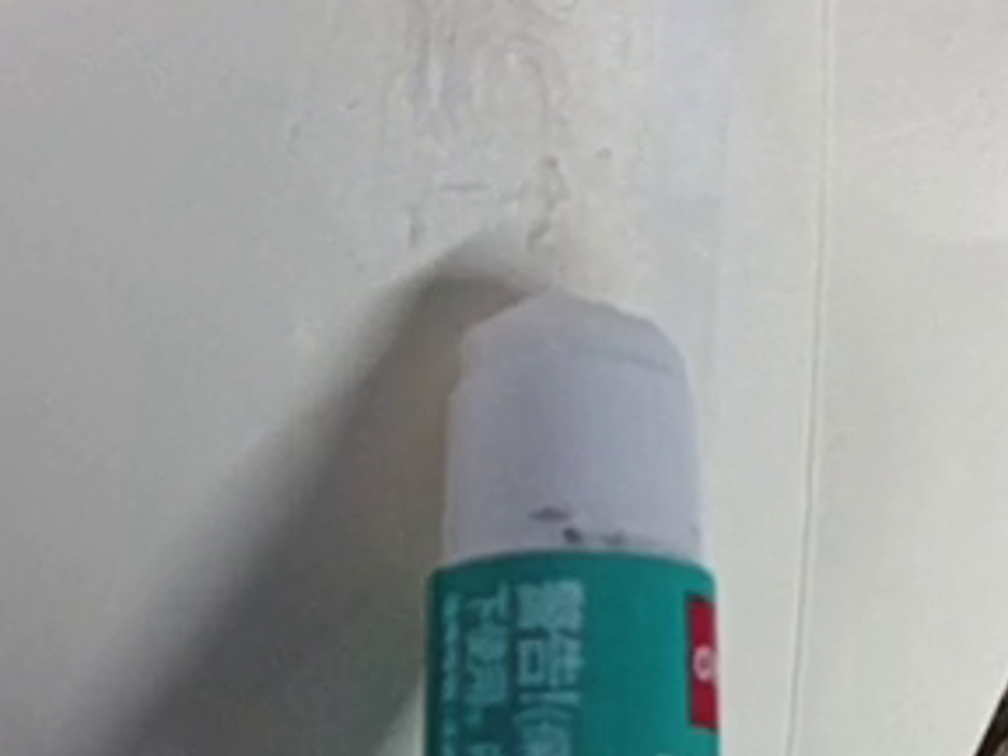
- For my lab report, what is the width of the white cap seen at (568, 404)? Roughly is fine.
- 19 millimetres.
- Work out how far the green glue stick is from the camera's viewpoint. Roughly is fine.
- 84 millimetres.
- how far between the white cap seen at (568, 404) and the green glue stick seen at (568, 603)
Roughly is fine.
- 15 millimetres.
